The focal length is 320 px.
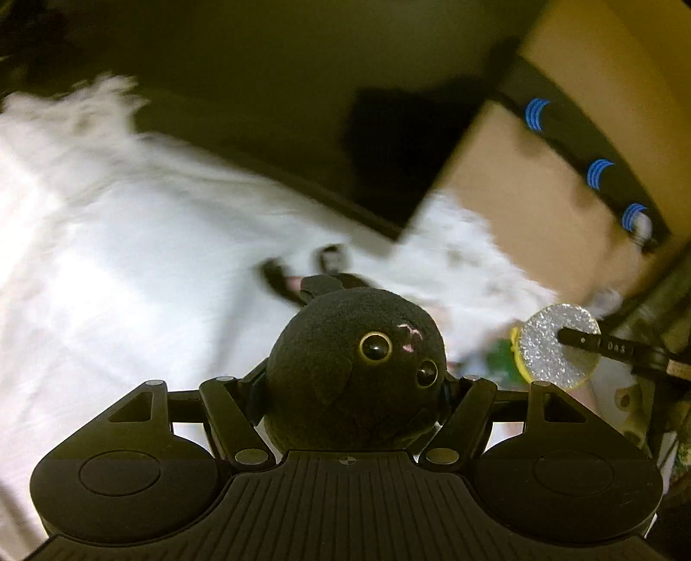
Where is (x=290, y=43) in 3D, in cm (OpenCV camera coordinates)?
(-5.8, -24.8, 25.8)

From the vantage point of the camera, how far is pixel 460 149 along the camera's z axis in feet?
1.026

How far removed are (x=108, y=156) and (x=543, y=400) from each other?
0.443 meters

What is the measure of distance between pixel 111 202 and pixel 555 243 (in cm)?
67.8

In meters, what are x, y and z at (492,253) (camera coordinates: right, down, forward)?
(0.241, -0.053, 0.497)

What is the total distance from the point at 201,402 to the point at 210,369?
0.190 m

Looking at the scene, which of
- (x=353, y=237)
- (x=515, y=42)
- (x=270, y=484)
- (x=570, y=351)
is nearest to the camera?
(x=270, y=484)

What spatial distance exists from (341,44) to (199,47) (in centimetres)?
16.1

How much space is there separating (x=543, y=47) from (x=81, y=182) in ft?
2.011

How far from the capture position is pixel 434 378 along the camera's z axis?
103 mm

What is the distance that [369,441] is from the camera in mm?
98

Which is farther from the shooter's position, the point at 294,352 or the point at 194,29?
the point at 194,29

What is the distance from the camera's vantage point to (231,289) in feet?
0.970

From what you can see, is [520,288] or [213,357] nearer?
[213,357]

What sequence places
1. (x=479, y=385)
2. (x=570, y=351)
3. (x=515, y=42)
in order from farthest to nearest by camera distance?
(x=570, y=351) → (x=515, y=42) → (x=479, y=385)

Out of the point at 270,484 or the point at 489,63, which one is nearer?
the point at 270,484

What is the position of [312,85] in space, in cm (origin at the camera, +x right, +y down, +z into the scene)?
(-3.6, -20.7, 28.7)

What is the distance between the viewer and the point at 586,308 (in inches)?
21.74

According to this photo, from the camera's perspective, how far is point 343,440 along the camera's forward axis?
9.8 centimetres

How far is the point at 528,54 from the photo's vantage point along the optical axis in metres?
0.313

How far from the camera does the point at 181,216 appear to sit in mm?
302

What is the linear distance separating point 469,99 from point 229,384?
13.15 inches

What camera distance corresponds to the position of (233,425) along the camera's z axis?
72 millimetres
